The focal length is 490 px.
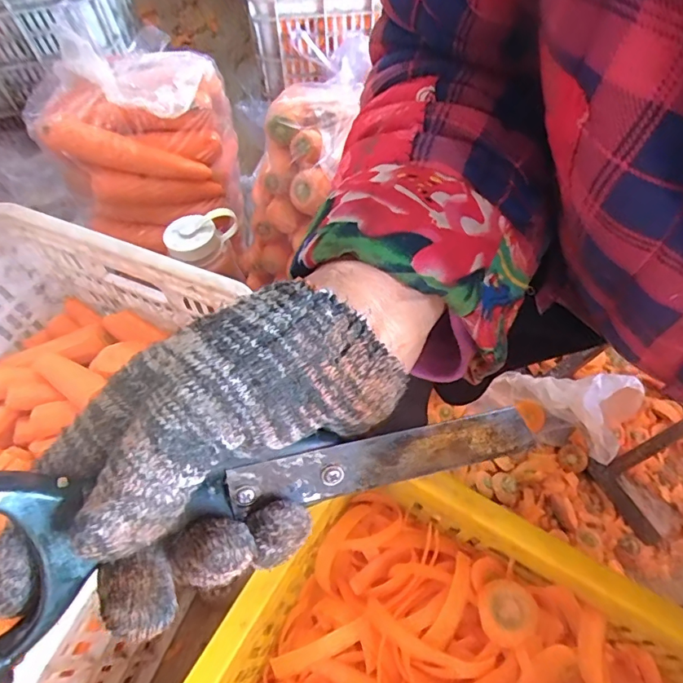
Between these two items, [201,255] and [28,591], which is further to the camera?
[201,255]

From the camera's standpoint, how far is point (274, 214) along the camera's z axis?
592 millimetres

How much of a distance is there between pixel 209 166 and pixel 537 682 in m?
0.67

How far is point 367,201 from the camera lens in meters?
0.19

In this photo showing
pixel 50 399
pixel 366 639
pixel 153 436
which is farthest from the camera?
pixel 50 399

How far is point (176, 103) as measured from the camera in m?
0.63

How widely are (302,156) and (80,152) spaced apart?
10.82 inches

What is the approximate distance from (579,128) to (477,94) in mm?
86

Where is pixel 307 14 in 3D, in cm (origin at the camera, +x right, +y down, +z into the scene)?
(-5.8, -56.0, 83.3)

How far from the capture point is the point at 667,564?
585 mm

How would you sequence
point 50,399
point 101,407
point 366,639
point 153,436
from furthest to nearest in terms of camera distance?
point 50,399
point 366,639
point 101,407
point 153,436

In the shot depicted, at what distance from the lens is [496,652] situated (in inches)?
14.13

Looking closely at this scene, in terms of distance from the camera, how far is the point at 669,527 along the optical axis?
60.8cm

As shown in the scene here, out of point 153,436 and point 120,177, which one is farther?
point 120,177

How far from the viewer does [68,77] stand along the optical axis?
0.60m

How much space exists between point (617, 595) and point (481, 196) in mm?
284

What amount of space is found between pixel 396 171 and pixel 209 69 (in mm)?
629

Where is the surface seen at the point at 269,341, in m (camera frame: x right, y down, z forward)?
(-0.021, 0.000, 0.143)

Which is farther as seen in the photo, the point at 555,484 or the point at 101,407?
the point at 555,484

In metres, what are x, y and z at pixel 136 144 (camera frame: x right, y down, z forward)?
(-0.262, -0.252, 0.623)

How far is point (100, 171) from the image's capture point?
0.62 metres

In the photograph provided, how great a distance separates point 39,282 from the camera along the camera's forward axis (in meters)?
0.62

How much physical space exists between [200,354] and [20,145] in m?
1.03
